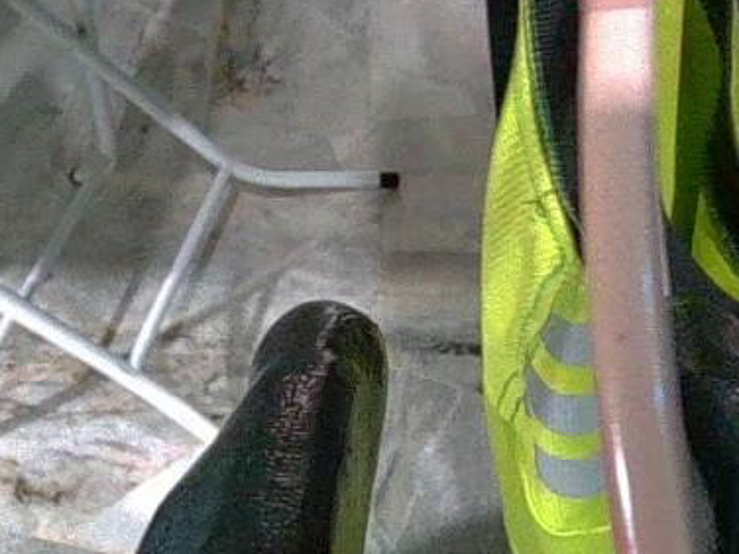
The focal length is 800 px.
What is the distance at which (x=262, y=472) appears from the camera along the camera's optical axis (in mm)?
65

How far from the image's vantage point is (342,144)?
1.263 m

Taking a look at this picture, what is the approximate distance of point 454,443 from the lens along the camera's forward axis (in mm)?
897

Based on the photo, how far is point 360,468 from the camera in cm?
7.7

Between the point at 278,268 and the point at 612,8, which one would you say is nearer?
the point at 612,8

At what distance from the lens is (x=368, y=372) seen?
88 millimetres

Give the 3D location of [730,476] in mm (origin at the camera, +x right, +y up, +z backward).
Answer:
(30, -16, -63)

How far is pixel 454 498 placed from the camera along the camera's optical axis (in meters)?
0.859

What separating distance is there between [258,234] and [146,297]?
0.598ft

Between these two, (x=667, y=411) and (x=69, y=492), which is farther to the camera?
(x=69, y=492)

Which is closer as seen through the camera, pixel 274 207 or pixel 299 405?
pixel 299 405

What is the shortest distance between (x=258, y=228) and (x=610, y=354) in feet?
3.782

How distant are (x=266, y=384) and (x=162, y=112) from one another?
1.028 m

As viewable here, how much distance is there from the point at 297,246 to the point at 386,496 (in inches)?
16.25

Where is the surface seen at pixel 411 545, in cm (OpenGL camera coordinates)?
(4.6, -28.8, -84.3)

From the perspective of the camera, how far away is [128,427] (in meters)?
1.040

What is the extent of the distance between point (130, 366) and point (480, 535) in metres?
0.422

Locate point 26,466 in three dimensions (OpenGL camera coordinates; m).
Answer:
(-0.439, -0.245, -1.049)

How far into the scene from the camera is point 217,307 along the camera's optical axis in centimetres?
112.5

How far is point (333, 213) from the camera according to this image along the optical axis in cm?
117.4

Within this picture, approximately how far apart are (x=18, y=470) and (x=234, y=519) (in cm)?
110.4
